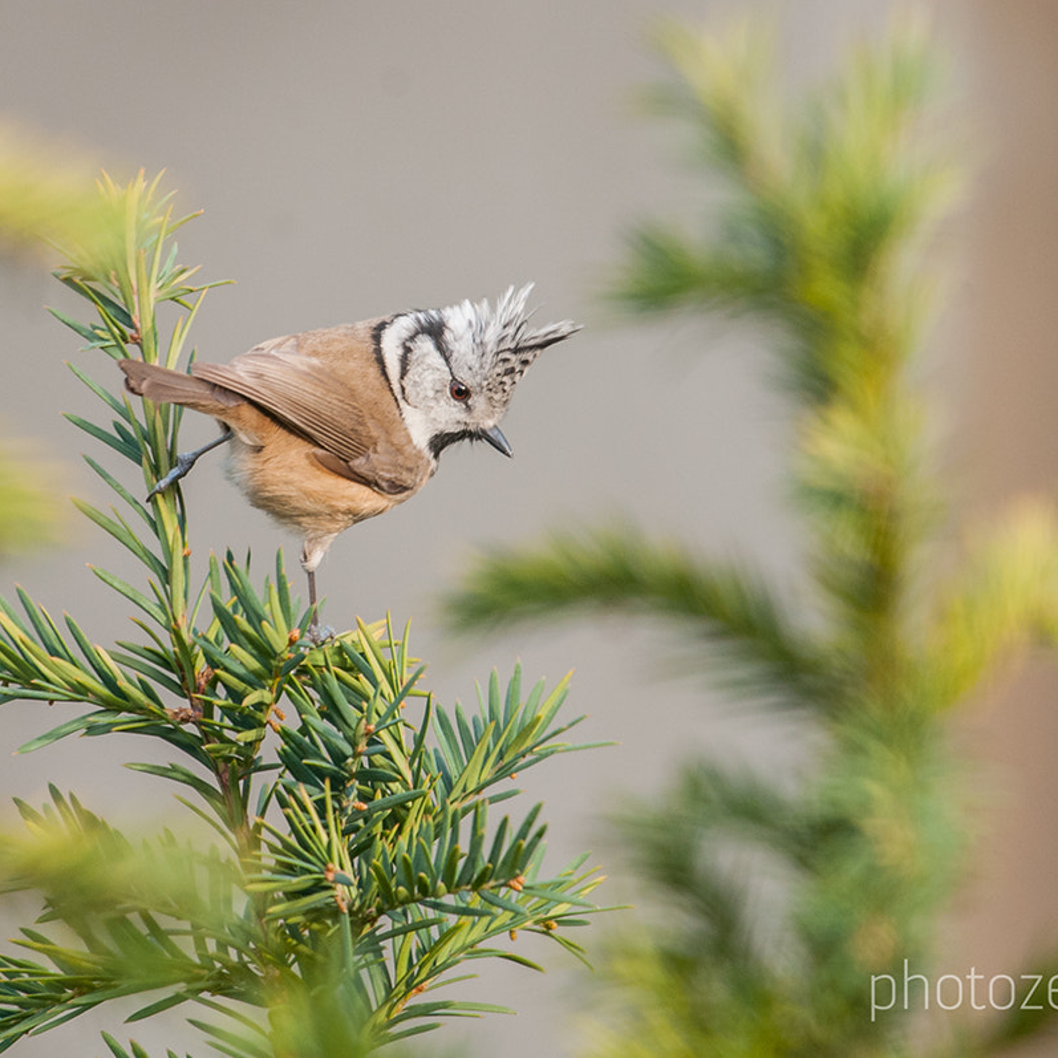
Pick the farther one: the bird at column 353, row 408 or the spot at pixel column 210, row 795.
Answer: The bird at column 353, row 408
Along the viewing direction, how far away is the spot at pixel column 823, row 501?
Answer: Approximately 51 cm
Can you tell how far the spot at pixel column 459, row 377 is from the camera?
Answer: Approximately 48 cm
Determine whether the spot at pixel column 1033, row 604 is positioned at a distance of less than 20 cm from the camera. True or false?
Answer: False
